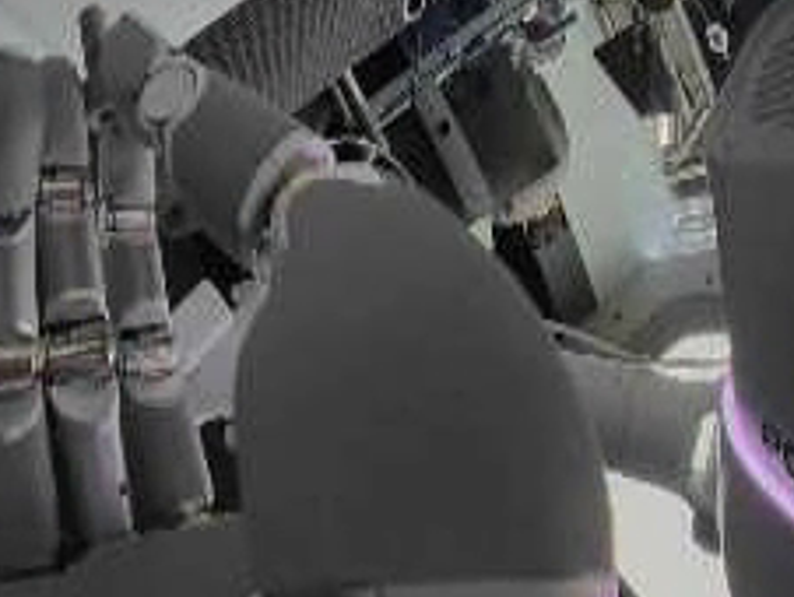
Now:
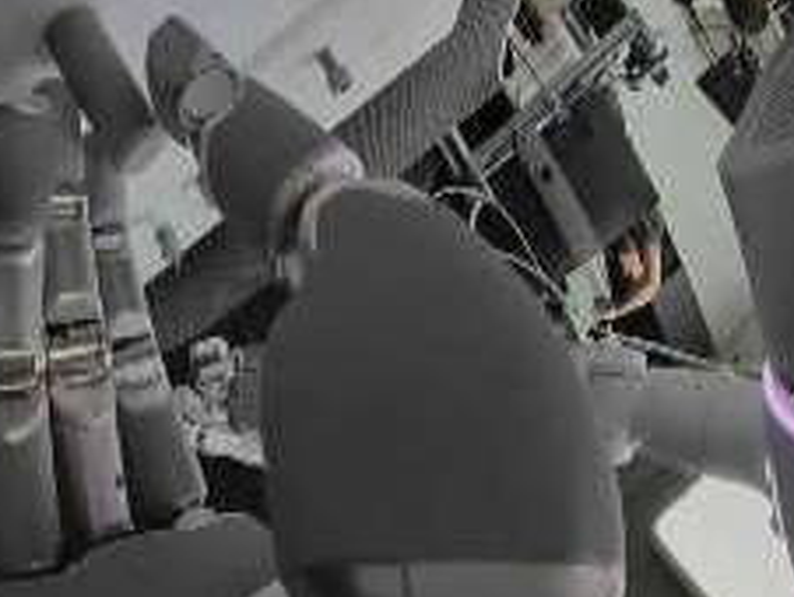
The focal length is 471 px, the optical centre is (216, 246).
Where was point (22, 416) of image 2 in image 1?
moved
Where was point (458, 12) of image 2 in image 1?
out of view
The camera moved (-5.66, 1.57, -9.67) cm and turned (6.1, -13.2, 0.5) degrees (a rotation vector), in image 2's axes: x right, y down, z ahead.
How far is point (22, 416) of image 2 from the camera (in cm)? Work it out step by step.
Same point in image 1: it moved, so can't triangulate
Depth by eye ≈ 8.2 cm
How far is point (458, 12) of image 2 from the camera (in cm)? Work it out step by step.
Same point in image 1: out of view, so can't triangulate
Depth by eye ≈ 31.8 cm
